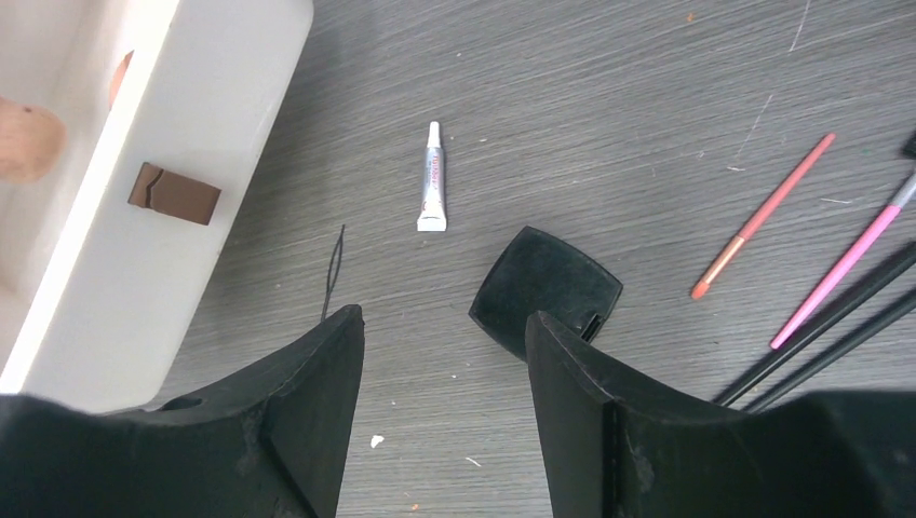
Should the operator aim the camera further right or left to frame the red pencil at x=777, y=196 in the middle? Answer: right
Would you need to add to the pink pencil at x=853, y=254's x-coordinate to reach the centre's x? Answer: no
